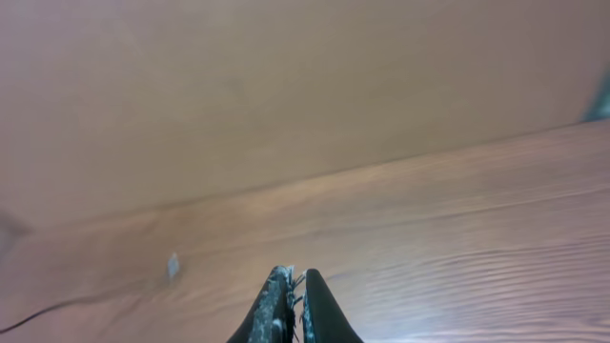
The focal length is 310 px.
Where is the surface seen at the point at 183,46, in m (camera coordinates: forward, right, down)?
(0.533, -0.206, -0.214)

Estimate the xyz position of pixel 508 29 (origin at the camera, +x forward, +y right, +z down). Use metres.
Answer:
(0.515, 0.347, -0.237)

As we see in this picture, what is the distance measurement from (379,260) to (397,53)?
381mm

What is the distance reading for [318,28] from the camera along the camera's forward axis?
513 mm

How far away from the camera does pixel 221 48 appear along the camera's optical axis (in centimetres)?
53.7

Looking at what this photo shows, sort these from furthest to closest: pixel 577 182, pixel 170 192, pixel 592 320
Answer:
1. pixel 170 192
2. pixel 577 182
3. pixel 592 320

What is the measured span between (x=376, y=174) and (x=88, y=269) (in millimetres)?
765

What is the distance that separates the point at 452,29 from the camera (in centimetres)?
51.4

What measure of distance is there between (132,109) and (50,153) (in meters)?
0.270

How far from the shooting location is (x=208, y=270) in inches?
26.90

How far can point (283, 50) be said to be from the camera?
21.34 inches

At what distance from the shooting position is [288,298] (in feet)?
0.245

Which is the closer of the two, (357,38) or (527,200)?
(357,38)

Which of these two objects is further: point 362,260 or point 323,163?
point 323,163

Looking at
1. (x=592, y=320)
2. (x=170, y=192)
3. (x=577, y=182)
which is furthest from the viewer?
(x=170, y=192)

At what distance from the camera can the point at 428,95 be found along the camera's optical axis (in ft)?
1.998

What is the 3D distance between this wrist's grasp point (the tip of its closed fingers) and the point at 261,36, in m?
0.506

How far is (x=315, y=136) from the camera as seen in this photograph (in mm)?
685

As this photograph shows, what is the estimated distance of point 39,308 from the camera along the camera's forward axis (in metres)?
0.745

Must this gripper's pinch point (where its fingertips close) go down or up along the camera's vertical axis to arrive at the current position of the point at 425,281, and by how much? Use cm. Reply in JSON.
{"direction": "down", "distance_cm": 16.1}

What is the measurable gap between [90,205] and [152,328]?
0.430 meters

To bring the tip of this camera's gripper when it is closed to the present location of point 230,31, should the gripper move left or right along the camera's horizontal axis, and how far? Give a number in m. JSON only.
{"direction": "left", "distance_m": 0.121}

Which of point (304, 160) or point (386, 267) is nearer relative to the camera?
point (386, 267)

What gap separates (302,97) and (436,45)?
25.5 centimetres

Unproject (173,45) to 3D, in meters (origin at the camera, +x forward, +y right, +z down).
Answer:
(0.532, -0.222, -0.216)

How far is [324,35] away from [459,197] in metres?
0.413

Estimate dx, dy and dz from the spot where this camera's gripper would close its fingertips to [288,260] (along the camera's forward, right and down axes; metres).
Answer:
(0.547, -0.029, 0.153)
